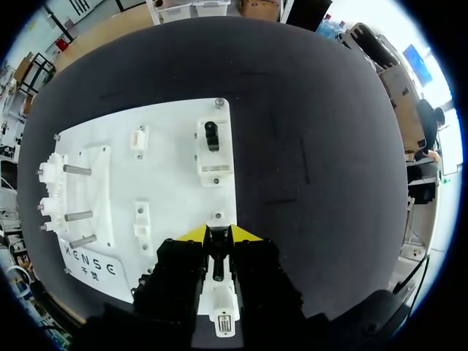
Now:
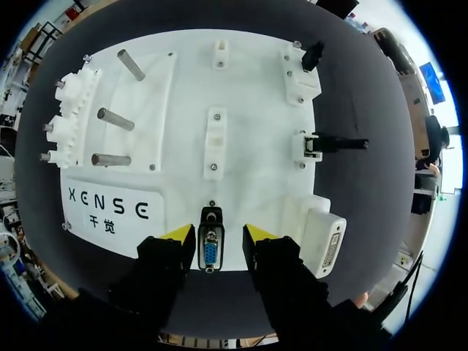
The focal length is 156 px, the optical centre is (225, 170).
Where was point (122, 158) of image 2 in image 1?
[90, 237]
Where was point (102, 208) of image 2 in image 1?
[88, 263]
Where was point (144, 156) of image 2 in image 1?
[103, 236]
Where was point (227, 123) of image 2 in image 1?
[149, 214]
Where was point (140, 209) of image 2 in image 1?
[109, 268]
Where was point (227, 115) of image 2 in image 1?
[149, 207]
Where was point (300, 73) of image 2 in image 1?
[206, 155]
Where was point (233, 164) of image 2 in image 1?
[159, 245]
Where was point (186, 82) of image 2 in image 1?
[118, 177]
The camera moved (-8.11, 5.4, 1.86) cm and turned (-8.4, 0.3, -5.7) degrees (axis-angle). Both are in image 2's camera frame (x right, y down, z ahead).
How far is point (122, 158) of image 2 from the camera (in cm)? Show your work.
In image 1: (90, 237)
Lens distortion: too large to triangulate
Estimated depth ≈ 10.2 cm
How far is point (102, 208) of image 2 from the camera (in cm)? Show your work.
In image 1: (88, 263)
Lens distortion: too large to triangulate
Estimated depth ≈ 11.6 cm
